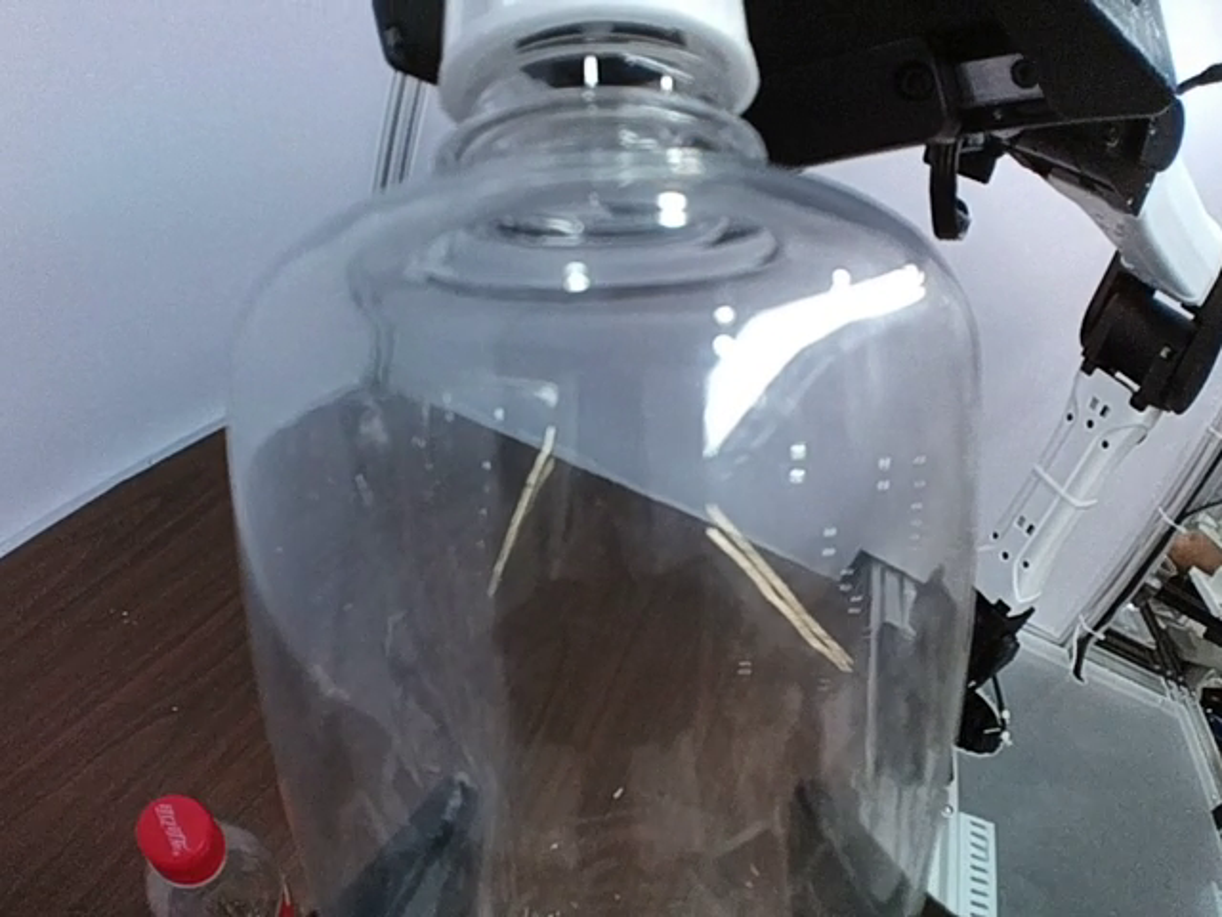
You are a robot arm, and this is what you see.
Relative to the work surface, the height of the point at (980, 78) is 16.1 inches.
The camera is 14.9 inches above the work surface.
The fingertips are 11.3 inches off the work surface.
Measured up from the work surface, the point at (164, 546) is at 0.0 inches.
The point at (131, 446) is 0.6 inches above the work surface.
